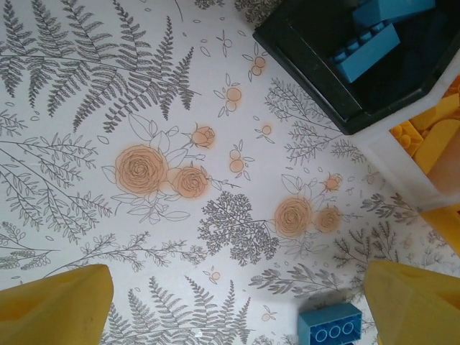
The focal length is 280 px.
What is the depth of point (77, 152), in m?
0.208
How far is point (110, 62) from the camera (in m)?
0.207
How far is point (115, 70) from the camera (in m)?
0.209
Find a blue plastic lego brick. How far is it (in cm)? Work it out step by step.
Location: (363, 52)
Endpoints: (359, 39), (376, 61)
Span in the image = sqrt((376 - 359)**2 + (61 - 39)**2) = 28 px
Physical span ~ 2.5 cm
Depth = focal length * physical span / span in the image = 280 * 2.5 / 28 = 25.0 cm
